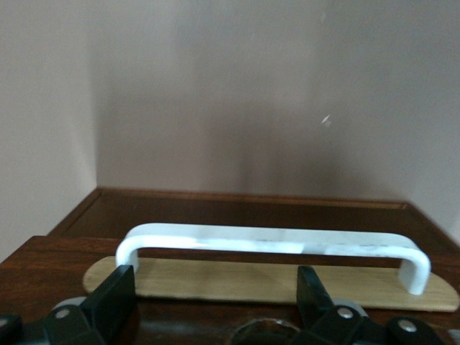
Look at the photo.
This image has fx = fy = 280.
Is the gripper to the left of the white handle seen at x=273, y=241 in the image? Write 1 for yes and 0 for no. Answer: 1
